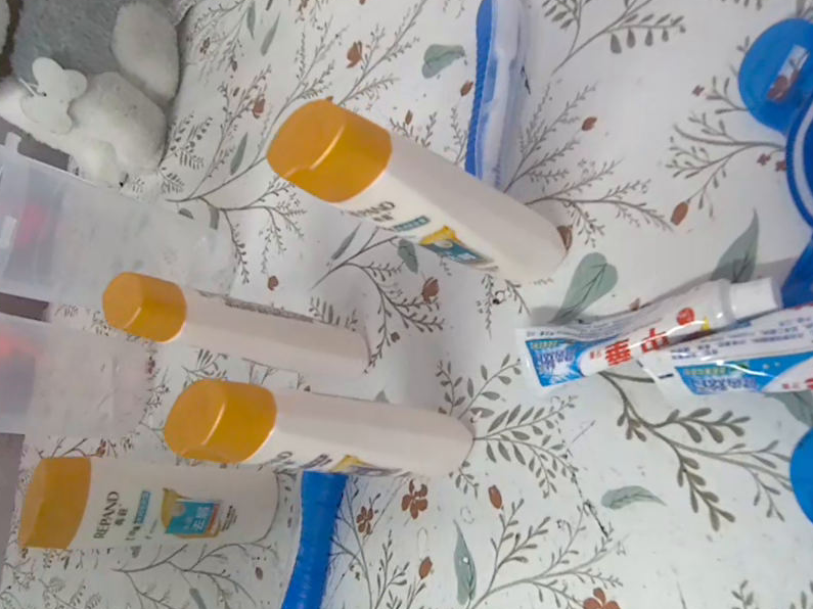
Operator: The white bottle at (359, 167) or the small white toothpaste tube at (570, 349), farther from camera?
Robot: small white toothpaste tube
Operator: Planning a pinch grasp on the white bottle at (359, 167): how wide is it in centimeters? Number only.
Robot: 2.9
